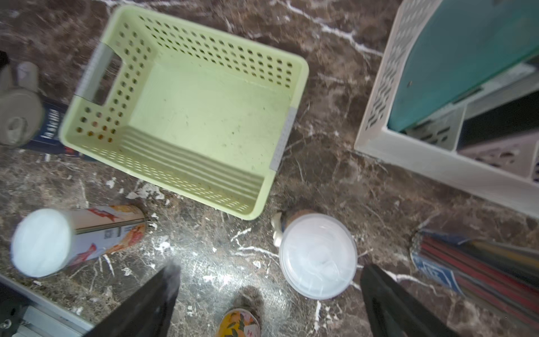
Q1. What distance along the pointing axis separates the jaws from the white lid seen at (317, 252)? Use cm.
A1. 5.3 cm.

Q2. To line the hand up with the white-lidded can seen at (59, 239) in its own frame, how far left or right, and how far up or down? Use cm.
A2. It's 22.4 cm left and 6.4 cm down in the gripper's frame.

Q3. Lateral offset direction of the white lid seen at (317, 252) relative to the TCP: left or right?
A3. Right, as far as I can tell.

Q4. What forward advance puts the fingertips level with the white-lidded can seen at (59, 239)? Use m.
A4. 0.084 m forward.

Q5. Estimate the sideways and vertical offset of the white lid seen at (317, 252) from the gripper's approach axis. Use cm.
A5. The sideways and vertical offset from the gripper's axis to the white lid seen at (317, 252) is 4.2 cm right and 4.3 cm down.

